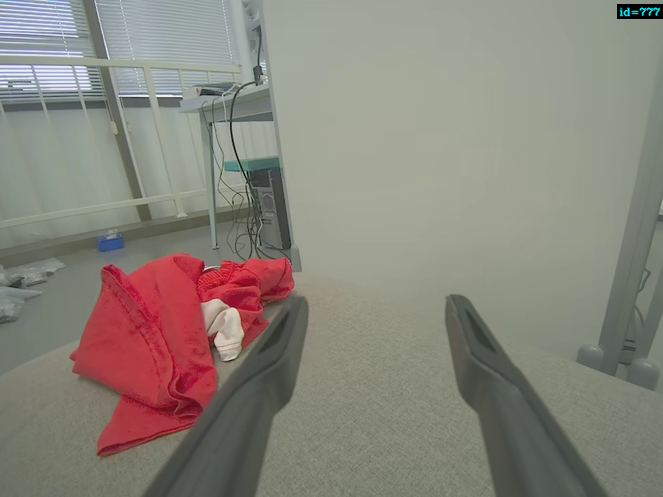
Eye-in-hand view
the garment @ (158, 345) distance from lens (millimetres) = 342
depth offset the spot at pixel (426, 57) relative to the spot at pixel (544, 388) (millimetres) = 368
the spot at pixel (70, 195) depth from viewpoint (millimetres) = 2103
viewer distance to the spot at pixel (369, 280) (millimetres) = 928
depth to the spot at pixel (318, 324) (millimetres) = 403
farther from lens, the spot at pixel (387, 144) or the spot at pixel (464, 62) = spot at pixel (387, 144)
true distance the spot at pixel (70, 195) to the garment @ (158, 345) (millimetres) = 2226
